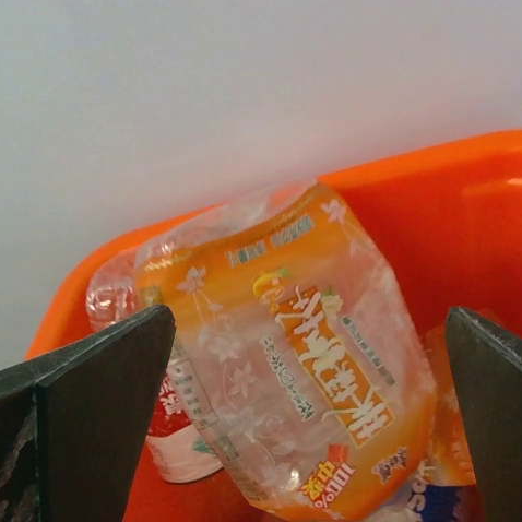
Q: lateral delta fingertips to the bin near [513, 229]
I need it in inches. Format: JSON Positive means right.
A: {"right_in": 4.4}
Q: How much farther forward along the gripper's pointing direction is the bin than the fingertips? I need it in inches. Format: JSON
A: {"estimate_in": 4.1}
